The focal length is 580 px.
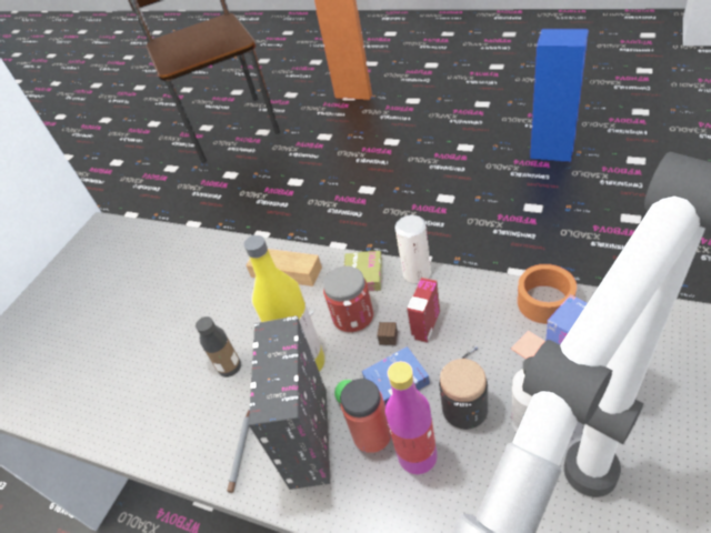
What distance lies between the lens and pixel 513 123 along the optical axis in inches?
100.53

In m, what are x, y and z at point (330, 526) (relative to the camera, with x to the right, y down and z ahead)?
(-0.036, 0.370, 0.822)

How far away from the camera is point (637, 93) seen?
8.364ft

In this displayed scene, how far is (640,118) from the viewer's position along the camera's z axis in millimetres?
2430

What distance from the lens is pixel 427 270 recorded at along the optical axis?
1.083 meters

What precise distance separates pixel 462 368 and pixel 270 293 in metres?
0.302

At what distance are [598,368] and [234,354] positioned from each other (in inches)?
26.43

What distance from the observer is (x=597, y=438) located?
70.0 cm

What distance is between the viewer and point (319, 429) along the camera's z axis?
84.8 cm

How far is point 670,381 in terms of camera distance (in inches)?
34.79

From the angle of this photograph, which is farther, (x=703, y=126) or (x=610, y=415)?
(x=703, y=126)

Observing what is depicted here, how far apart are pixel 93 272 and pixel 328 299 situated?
0.606 m

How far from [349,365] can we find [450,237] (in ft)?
4.047

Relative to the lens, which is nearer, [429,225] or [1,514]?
[1,514]

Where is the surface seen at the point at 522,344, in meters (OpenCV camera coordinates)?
(0.280, 0.131, 0.967)

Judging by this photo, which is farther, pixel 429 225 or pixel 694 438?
pixel 429 225

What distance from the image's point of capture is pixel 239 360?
1.034m
